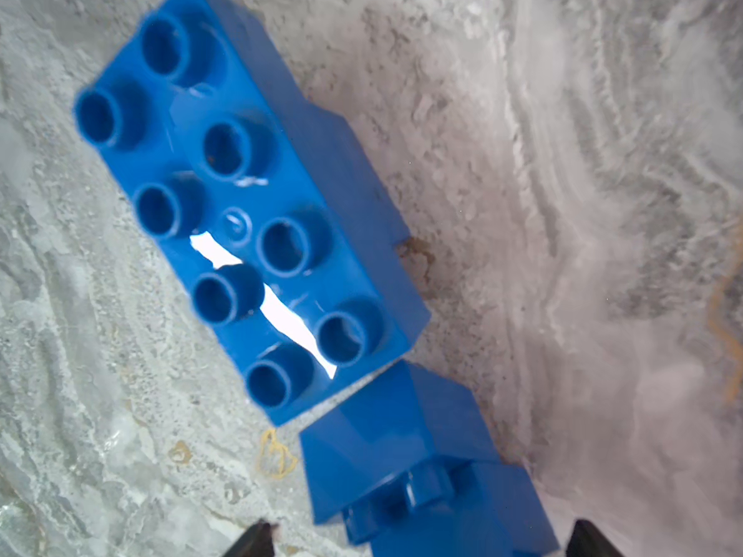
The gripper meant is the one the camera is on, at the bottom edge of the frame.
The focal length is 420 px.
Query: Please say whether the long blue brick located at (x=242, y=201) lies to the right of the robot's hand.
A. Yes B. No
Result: B
